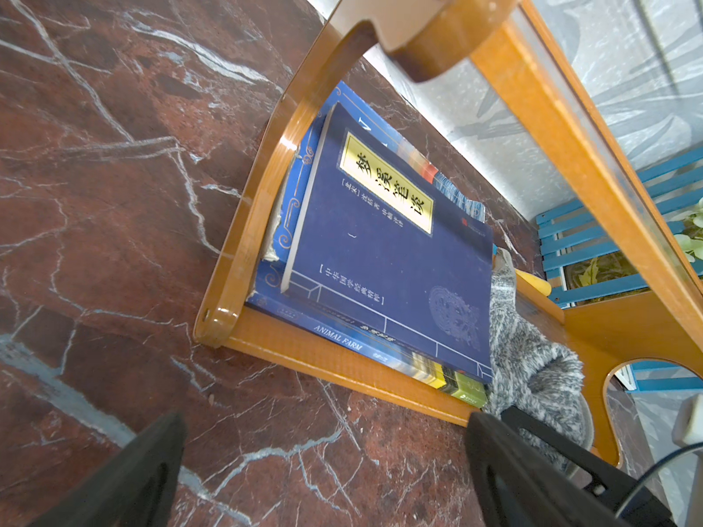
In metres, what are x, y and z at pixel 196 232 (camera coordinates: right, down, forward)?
(-0.092, -0.017, 0.166)

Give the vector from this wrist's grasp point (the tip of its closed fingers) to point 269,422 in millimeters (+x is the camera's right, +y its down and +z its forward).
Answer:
(-37, 32, 64)

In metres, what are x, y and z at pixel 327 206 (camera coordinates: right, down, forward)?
(-0.015, -0.031, 0.172)

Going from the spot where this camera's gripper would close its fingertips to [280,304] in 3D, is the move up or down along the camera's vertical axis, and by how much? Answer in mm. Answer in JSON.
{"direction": "up", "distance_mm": 30}

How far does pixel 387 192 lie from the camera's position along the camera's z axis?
21.2 centimetres

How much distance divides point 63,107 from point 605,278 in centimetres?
66.7

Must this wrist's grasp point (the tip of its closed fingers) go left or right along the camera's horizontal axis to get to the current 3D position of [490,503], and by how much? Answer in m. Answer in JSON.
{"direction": "right", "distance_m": 0.047}

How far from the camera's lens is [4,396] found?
98 millimetres

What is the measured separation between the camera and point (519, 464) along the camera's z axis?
0.074 metres

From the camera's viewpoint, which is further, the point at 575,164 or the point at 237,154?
the point at 237,154

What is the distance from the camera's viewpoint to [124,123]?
15.8 centimetres

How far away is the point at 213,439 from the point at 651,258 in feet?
0.642

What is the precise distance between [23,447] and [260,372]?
3.78 inches

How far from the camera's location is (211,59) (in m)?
0.216

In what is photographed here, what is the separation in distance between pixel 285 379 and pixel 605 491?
0.719ft

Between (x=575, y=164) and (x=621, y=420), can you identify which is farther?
(x=621, y=420)

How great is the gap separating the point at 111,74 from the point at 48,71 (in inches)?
1.15

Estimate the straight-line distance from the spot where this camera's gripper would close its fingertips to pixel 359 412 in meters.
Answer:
0.115

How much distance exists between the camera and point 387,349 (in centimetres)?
18.9

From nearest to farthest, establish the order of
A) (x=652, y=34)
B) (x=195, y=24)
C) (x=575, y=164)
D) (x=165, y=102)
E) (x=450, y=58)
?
(x=450, y=58) → (x=575, y=164) → (x=165, y=102) → (x=195, y=24) → (x=652, y=34)

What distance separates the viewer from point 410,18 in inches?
2.84

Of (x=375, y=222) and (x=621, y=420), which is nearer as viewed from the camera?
(x=375, y=222)

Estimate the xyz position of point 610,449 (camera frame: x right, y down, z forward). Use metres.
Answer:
(0.268, 0.181, 0.335)

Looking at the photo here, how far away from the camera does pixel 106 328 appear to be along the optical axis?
124 millimetres

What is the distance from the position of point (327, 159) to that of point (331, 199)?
26mm

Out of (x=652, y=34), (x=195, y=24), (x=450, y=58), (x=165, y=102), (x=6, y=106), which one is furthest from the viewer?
(x=652, y=34)

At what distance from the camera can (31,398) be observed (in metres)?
0.102
